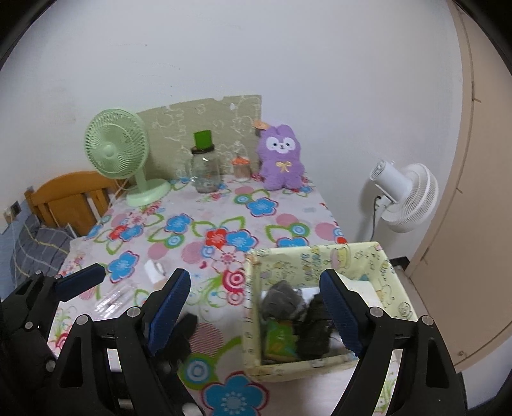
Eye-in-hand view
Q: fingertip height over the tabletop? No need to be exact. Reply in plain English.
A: The drop is 17 cm.
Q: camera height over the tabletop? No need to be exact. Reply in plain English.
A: The camera is at 28 cm.
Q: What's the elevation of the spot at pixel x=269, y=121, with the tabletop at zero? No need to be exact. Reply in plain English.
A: It's 19 cm up.
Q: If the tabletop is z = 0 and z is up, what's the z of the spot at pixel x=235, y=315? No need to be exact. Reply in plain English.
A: It's 0 cm up.
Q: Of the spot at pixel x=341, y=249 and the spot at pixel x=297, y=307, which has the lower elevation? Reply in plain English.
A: It's the spot at pixel x=297, y=307.
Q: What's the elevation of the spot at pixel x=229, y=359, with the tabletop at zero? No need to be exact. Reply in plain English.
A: Its height is 0 cm.
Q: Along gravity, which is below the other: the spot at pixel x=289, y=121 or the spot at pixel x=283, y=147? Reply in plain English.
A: The spot at pixel x=283, y=147 is lower.
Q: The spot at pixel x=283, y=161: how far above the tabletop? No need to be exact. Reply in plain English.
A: It's 8 cm up.
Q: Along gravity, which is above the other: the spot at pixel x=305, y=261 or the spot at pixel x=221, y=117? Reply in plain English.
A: The spot at pixel x=221, y=117 is higher.
